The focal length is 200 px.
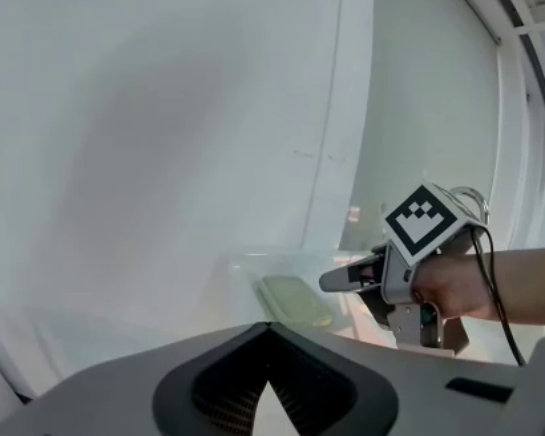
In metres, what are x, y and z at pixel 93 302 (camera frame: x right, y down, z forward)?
(-0.392, 0.187, 0.330)

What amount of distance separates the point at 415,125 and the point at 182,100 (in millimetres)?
795

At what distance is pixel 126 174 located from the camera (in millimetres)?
303

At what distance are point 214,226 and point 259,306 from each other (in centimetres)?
17.0

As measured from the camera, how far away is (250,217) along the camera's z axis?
0.385 metres

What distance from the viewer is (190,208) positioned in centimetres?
35.0

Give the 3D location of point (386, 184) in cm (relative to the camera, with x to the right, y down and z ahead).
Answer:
(40.1, -12.0, 65.3)

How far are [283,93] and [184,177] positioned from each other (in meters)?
0.242

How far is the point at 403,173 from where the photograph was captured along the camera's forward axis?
0.671 metres

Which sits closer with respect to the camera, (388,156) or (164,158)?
(164,158)

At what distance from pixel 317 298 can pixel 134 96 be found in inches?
18.81

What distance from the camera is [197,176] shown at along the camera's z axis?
0.340 m

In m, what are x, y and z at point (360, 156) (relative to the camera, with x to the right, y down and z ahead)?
(0.280, -0.196, 0.595)

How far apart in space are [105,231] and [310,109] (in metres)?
0.462

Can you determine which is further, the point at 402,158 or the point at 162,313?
the point at 402,158

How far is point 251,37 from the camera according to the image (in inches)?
11.91

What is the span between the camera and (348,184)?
42.7 cm

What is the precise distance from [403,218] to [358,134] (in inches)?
11.74

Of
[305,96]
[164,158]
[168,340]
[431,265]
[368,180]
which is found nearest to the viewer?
[431,265]

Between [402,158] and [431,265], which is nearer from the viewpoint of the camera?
[431,265]

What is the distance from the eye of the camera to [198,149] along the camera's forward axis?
0.330 meters

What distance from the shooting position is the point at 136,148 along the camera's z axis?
29.8cm

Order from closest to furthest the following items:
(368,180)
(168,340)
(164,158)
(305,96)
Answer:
(164,158) < (305,96) < (168,340) < (368,180)
